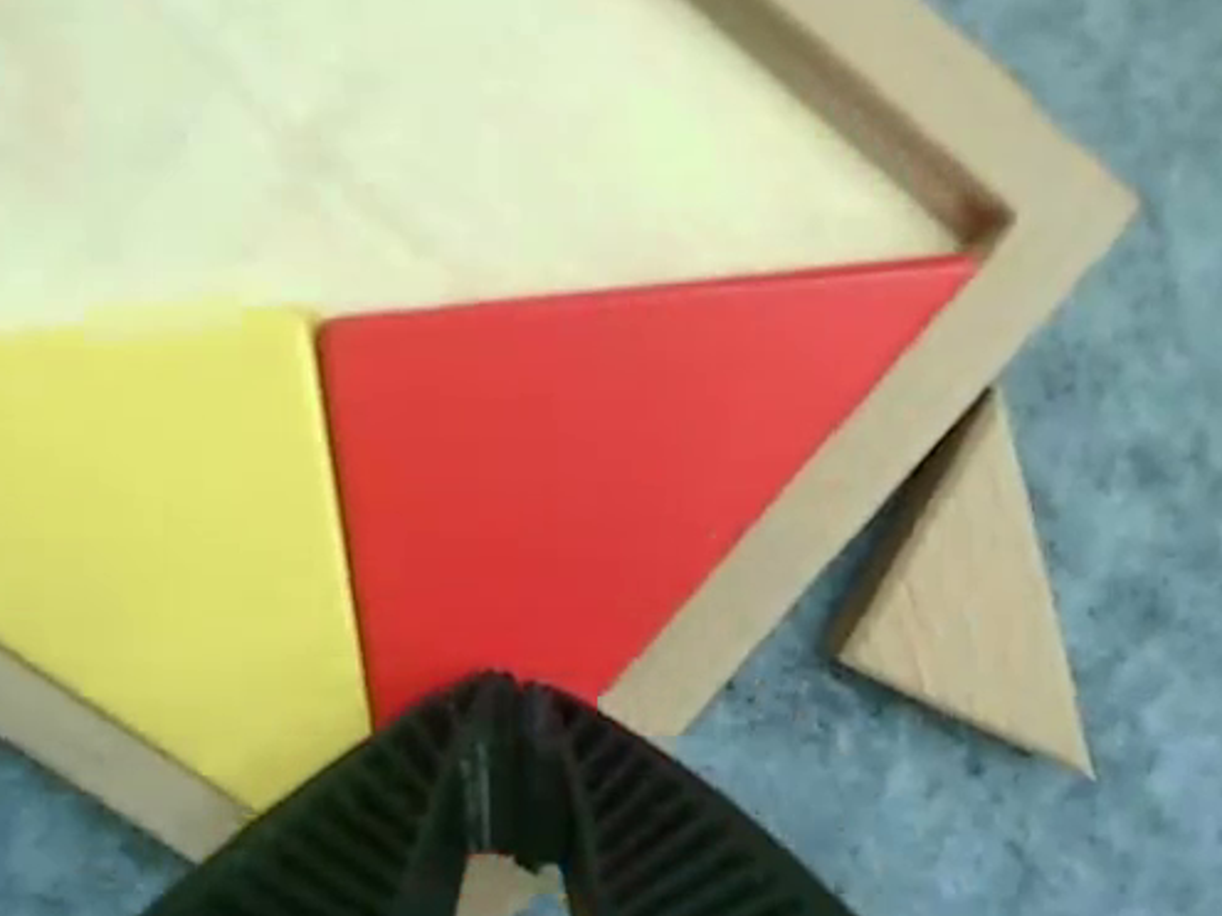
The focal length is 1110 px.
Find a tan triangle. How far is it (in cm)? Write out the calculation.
Position in the image: (949, 620)
Endpoints: (832, 633), (1048, 581)
Span in pixels = sqrt((1048 - 832)^2 + (633 - 581)^2) = 222 px
Actual span ≈ 2.4 cm
Distance from the camera = focal length * actual span / span in pixels = 1110 * 2.4 / 222 = 12.0 cm
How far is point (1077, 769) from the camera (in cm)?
12.8
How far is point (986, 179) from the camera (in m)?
0.113
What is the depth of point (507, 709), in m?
0.115
